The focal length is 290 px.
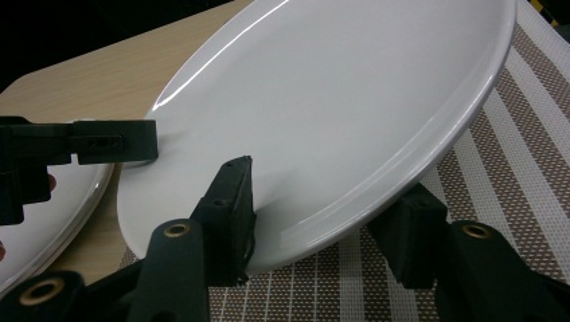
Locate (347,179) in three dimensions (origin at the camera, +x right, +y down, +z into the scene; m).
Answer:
(0.019, 0.006, 0.088)

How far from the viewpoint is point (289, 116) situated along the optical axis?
5.58 inches

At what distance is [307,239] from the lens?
76 millimetres

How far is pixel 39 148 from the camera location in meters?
0.137

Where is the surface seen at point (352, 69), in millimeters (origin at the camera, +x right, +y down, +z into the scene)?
(30, -41, 130)

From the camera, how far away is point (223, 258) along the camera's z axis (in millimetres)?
71

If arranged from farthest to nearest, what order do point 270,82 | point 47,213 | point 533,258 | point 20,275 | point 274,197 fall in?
1. point 47,213
2. point 20,275
3. point 270,82
4. point 533,258
5. point 274,197

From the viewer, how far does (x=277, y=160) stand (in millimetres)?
120

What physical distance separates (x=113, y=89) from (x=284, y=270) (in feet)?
1.203

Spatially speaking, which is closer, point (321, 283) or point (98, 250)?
point (321, 283)

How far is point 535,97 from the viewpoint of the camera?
17.1cm

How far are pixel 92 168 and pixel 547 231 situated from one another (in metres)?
0.342

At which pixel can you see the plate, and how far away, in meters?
(336,87), 0.129 meters

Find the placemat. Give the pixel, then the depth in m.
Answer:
(524, 134), 0.160 m

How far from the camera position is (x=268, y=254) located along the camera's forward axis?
7.9cm

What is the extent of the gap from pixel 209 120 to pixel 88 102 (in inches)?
12.34

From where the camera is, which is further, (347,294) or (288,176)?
(347,294)

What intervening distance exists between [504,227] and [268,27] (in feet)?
0.602

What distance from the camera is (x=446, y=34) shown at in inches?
3.83
